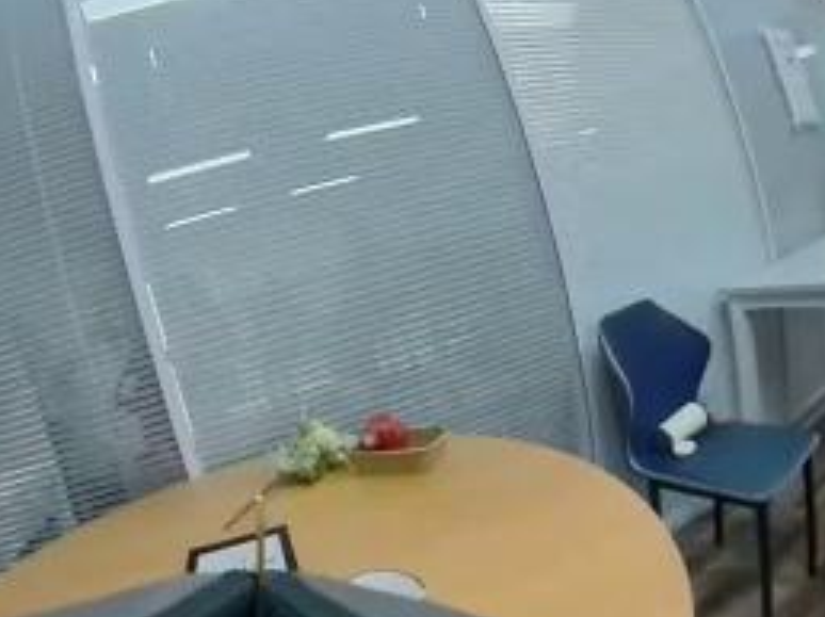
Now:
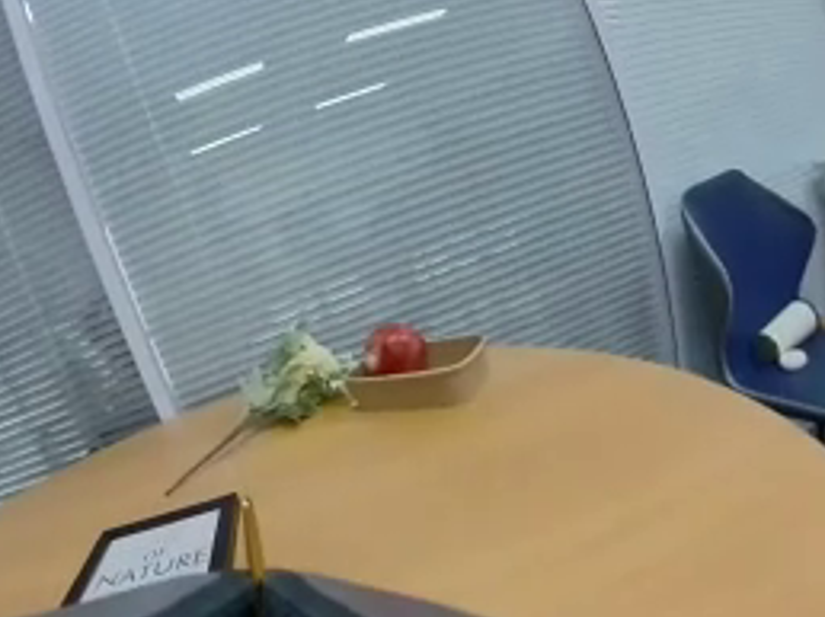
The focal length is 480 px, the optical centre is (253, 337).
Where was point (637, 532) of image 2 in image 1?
[529, 535]
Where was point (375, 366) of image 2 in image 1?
[370, 444]
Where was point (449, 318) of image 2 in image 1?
[409, 402]
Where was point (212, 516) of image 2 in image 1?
[273, 538]
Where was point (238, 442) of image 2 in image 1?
[266, 497]
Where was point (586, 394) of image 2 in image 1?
[509, 467]
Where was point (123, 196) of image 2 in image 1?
[176, 298]
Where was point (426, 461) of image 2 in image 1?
[410, 505]
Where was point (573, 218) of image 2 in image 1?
[514, 338]
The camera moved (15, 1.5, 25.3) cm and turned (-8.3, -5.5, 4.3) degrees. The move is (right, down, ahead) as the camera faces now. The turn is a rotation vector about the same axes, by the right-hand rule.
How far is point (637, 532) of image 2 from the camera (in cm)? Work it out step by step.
Match in image 1: (529, 535)
Lens distortion: too large to triangulate
Depth by eye ≈ 23.1 cm
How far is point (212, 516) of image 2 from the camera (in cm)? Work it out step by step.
Match in image 1: (273, 538)
Lens distortion: small
Corrected for the turn = (273, 538) rotated by (8.3, 5.5, -4.3) degrees = (329, 458)
Shift in x = 329 - 212 = 117 px
Pixels from centre = 329 - 253 = 76 px
Depth = (focal length * move right - pixels from centre * move ahead) / shift = (480 * 15 - 76 * 25.3) / 117 = (7200 - 1922.8) / 117 = 5277.2 / 117 = 45.1 cm
